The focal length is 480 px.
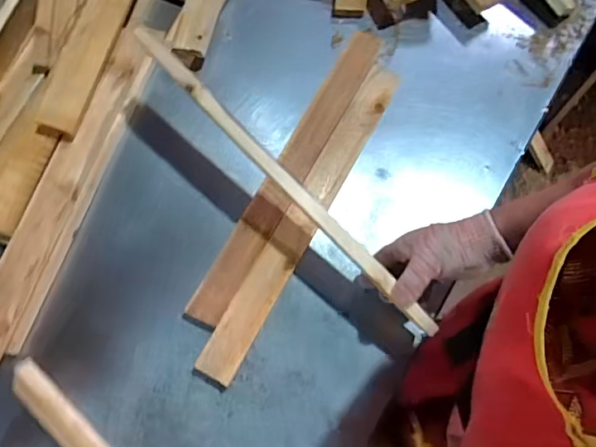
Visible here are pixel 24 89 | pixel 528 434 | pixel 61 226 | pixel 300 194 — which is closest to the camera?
pixel 528 434

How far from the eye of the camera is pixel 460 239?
1.751ft

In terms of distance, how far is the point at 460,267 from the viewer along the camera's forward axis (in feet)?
1.759

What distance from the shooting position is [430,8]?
790 mm

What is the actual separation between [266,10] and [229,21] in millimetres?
67

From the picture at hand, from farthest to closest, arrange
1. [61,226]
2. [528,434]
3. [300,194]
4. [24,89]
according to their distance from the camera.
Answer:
[24,89], [61,226], [300,194], [528,434]

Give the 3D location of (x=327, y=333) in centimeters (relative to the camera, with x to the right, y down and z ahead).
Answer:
(3.9, 14.4, 62.6)

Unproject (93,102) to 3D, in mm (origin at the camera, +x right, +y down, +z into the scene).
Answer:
(-296, -176, 693)

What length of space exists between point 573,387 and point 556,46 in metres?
0.709

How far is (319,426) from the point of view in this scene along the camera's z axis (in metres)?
0.581

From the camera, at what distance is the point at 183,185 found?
70.4 cm

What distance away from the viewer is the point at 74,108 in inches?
26.22

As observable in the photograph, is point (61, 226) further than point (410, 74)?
No

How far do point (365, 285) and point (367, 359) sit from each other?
3.88 inches

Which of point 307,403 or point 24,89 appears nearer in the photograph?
point 307,403

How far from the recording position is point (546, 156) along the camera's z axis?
5.230 ft

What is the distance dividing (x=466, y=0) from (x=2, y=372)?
881mm

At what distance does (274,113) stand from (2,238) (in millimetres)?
428

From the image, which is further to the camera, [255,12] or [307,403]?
[255,12]

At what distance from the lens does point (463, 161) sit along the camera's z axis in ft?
2.360

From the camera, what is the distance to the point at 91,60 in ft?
2.303

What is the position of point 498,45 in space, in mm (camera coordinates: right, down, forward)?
(331, -293, 787)

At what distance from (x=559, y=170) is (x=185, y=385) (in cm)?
144.6
